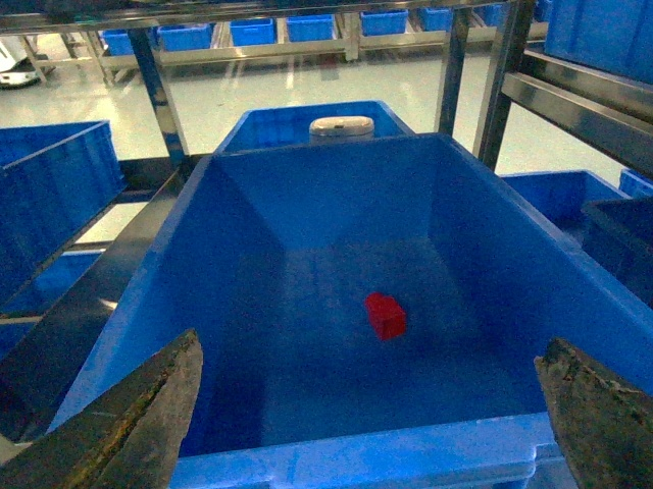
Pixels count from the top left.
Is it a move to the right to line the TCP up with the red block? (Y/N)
Y.
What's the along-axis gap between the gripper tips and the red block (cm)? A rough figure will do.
30 centimeters.
